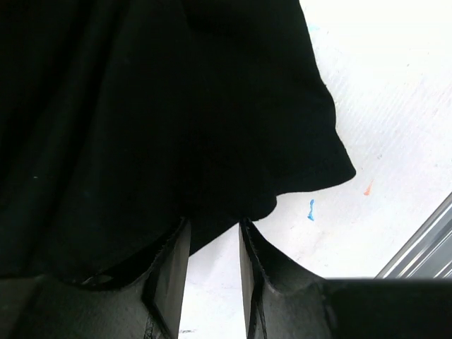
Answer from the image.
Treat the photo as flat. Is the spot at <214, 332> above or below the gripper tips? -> below
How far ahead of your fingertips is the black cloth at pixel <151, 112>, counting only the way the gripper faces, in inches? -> 1.1
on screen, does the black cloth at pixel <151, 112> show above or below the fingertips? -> above
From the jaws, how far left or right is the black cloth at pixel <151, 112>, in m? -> 0.029 to the left
